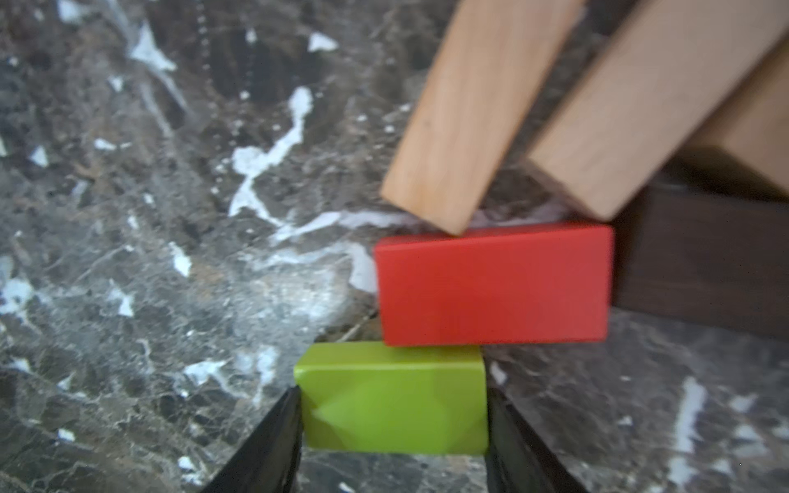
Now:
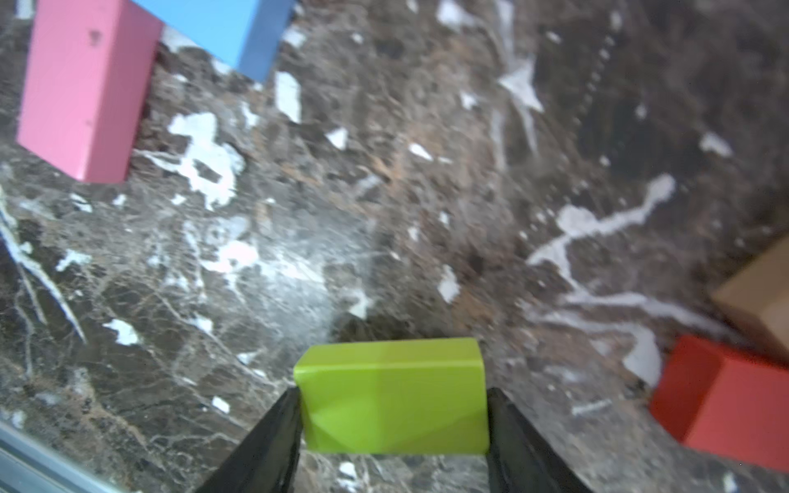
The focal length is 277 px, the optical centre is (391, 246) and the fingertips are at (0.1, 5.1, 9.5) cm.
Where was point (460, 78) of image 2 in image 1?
[102, 65]
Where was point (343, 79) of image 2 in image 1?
[20, 102]
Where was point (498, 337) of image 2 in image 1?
[240, 295]
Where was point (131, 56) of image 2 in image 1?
out of view
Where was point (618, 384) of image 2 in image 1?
[357, 306]
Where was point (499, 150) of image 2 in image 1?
[160, 118]
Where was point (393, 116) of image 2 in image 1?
[70, 121]
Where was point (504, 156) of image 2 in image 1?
[167, 122]
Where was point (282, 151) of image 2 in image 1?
[6, 186]
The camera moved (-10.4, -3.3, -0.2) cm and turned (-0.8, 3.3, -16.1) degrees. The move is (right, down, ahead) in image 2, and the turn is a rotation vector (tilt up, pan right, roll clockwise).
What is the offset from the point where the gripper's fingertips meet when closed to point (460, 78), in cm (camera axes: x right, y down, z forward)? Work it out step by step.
Same point in image 1: (102, 65)
Lens distortion: small
Without the rotation = (102, 65) rotated by (0.8, -3.3, 16.1) degrees = (132, -33)
Disparity in x = 132 − 460 = -328 px
Pixels from centre = 132 − 391 = -259 px
Depth = (focal length × move right − pixels from centre × move ahead) / disparity = (277 × (-10.4) − (-259) × (-0.2)) / (-328) = (-2880.8 − 51.8) / (-328) = -2932.6 / (-328) = 8.9 cm
Right of the camera ≈ 2.2 cm
Down from the camera ≈ -5.1 cm
From the fingertips = (right, down, depth) − fingertips = (2.2, -5.1, 8.9) − (0.1, 5.1, 9.5) = (2.1, -10.2, -0.6) cm
Between the fingers? no
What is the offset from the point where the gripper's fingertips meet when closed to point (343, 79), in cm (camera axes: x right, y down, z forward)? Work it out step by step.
Same point in image 1: (20, 102)
Lens distortion: small
Without the rotation = (20, 102) rotated by (0.8, -3.3, 16.1) degrees = (30, -24)
Disparity in x = 30 − 343 = -313 px
Pixels from centre = 30 − 391 = -361 px
Depth = (focal length × move right − pixels from centre × move ahead) / disparity = (277 × (-10.4) − (-361) × (-0.2)) / (-313) = (-2880.8 − 72.2) / (-313) = -2953 / (-313) = 9.4 cm
Right of the camera ≈ -1.6 cm
Down from the camera ≈ -5.3 cm
From the fingertips = (right, down, depth) − fingertips = (-1.6, -5.3, 9.4) − (0.1, 5.1, 9.5) = (-1.7, -10.4, -0.1) cm
Between the fingers? no
